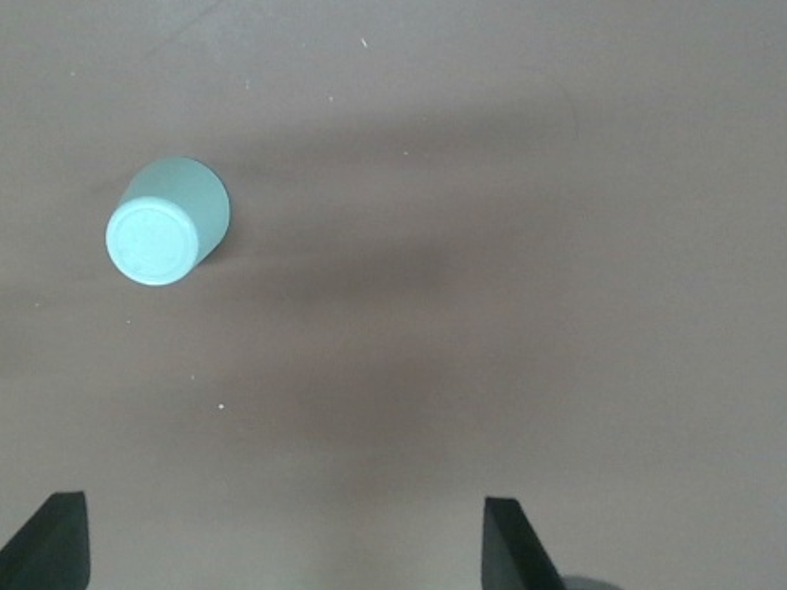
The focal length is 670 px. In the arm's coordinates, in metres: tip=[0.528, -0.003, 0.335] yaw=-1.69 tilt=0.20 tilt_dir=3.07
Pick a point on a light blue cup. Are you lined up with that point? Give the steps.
Light blue cup: at (169, 221)
Going straight down, the gripper lands at: (312, 206)
Gap right in the image ≈ -0.083 m
Gap up in the image ≈ 0.013 m, ignoring height (the point only appears below the landing spot because of the viewpoint)
Image right, in the arm's axes = (cos(yaw), sin(yaw)) = (cos(-1.69), sin(-1.69)) = (-0.119, -0.993)
Image up, in the arm's axes = (-sin(yaw), cos(yaw)) = (0.993, -0.119)
Move = gap right * image right + gap up * image up = -0.083 * (-0.119, -0.993) + 0.013 * (0.993, -0.119) = (0.023, 0.081) m
Goal = tip + move = (0.528, -0.003) + (0.023, 0.081) = (0.551, 0.078) m
Length of the move = sqrt(0.023^2 + 0.081^2) = 0.084 m
Lined up (within 0.02 m)? 0.084 >= 0.02, so no
